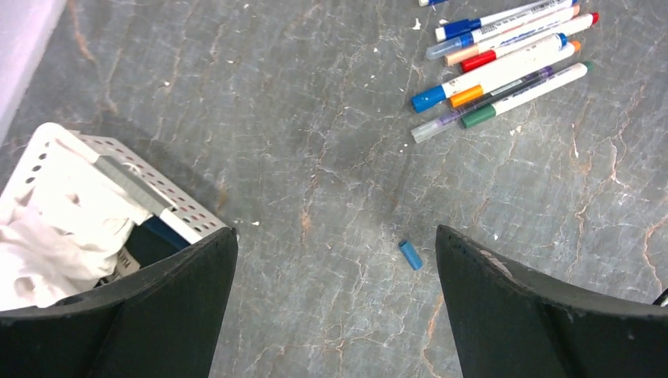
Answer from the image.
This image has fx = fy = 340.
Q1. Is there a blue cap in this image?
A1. Yep.

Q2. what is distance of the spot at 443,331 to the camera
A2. Close to 36.8 centimetres.

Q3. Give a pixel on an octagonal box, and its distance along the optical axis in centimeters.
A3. I can't tell, because I don't see any octagonal box.

